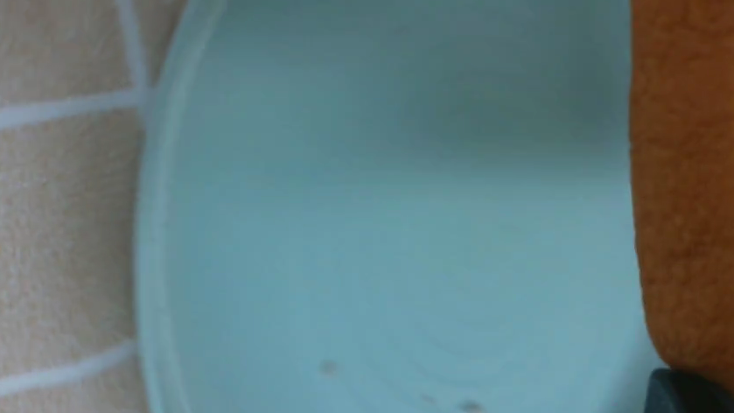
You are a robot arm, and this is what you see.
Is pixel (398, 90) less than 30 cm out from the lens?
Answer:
yes
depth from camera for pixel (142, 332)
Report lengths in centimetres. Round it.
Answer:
13 cm
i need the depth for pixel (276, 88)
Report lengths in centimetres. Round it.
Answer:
15 cm
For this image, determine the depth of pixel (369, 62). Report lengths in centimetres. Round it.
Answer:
16 cm
